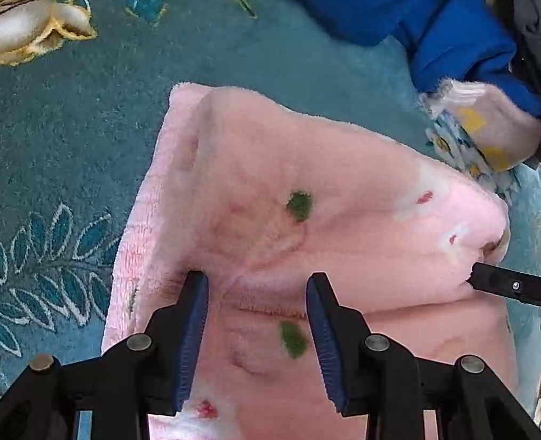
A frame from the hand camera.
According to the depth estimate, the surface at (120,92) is eighteen centimetres from the camera.
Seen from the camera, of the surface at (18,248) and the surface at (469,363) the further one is the surface at (18,248).
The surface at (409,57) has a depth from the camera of thirty-three centimetres.
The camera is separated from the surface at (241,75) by twenty-two centimetres.
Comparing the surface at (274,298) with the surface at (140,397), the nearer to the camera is the surface at (140,397).
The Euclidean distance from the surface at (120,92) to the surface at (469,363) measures twenty-two centimetres.
